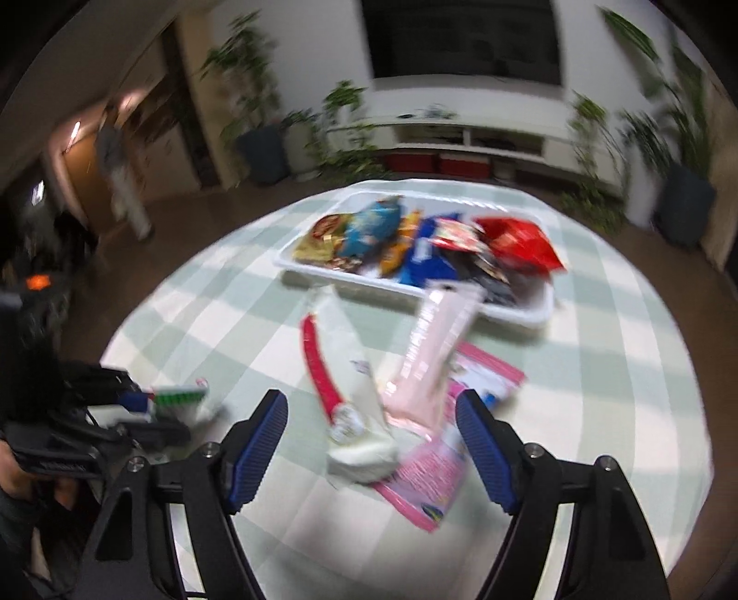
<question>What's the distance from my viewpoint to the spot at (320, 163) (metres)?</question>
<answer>1.927 m</answer>
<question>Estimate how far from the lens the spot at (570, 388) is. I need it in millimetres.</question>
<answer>164 mm</answer>
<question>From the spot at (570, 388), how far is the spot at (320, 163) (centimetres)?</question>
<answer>222.3 cm</answer>
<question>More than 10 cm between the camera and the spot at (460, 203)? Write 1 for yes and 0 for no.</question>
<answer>1</answer>
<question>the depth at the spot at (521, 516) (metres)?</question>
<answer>0.046 m</answer>
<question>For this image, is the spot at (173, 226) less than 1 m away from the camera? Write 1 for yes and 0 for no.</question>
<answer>0</answer>
